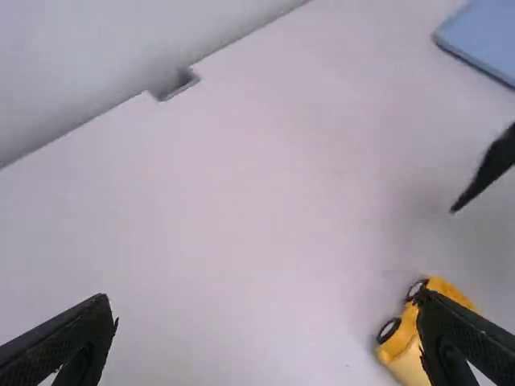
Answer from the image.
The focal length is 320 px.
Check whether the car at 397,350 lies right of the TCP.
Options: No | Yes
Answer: Yes
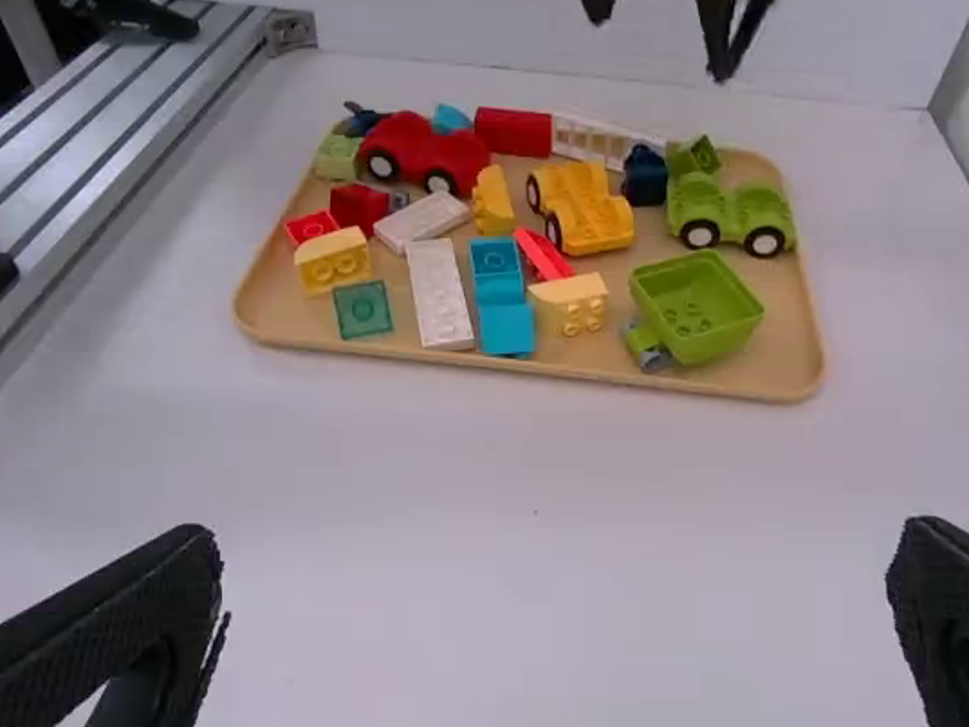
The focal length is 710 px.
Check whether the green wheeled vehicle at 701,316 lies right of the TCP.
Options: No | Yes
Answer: Yes
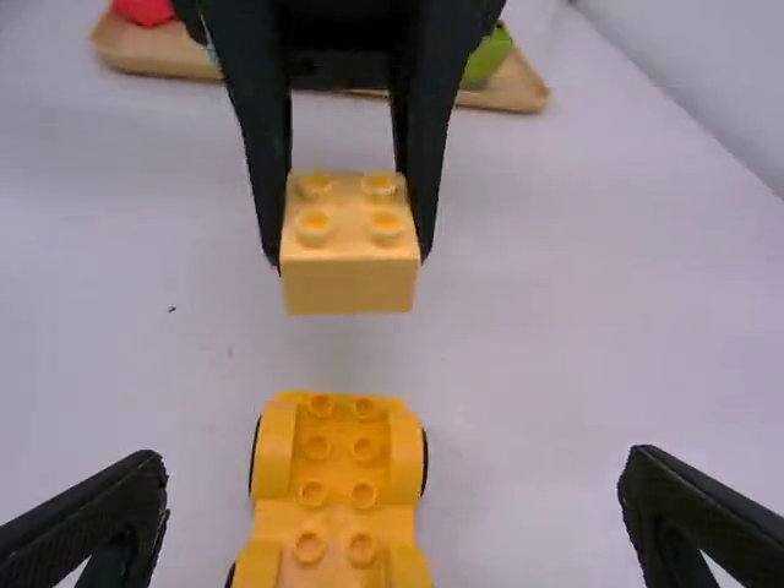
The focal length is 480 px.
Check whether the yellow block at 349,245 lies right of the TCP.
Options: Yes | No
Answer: No
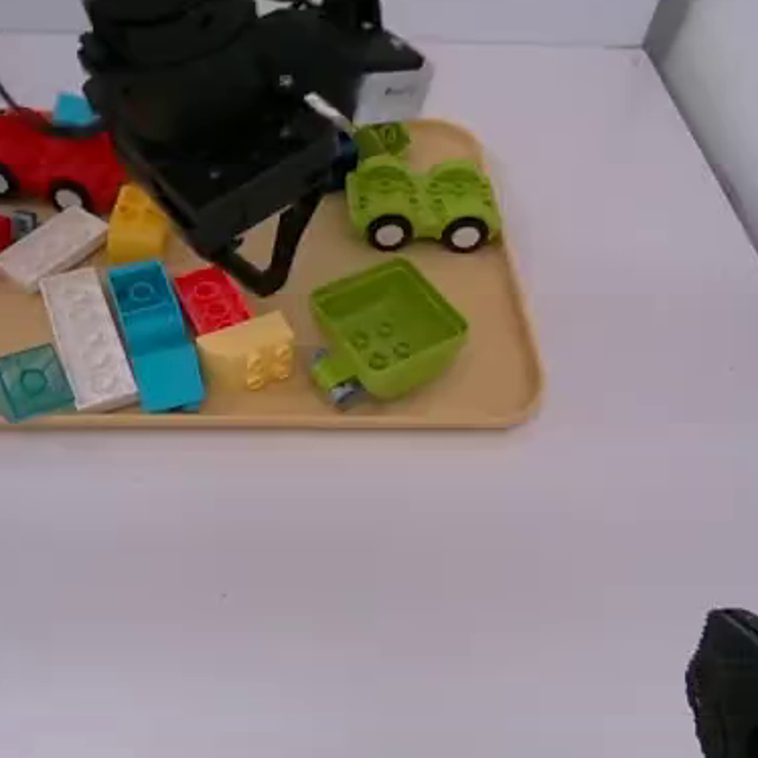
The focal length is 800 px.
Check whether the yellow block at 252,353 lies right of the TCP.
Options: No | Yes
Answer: No
